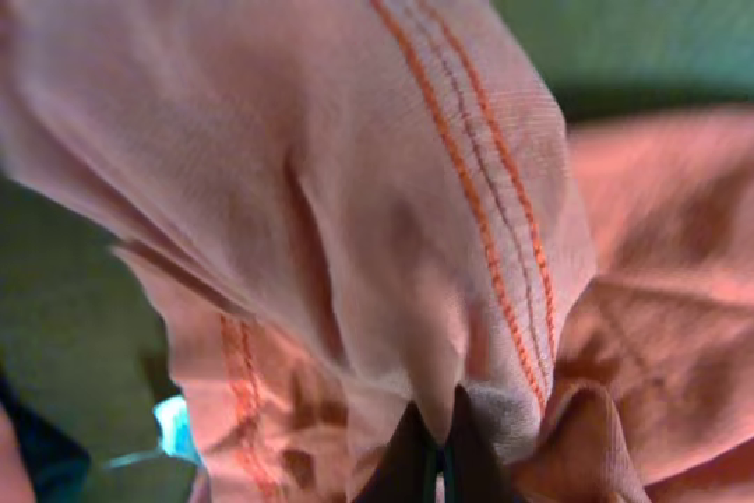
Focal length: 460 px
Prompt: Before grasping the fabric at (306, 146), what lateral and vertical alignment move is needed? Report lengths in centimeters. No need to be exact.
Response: Left: 3 cm; up: 5 cm.

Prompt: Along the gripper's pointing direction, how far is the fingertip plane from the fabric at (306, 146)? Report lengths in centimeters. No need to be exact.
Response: 4 cm.

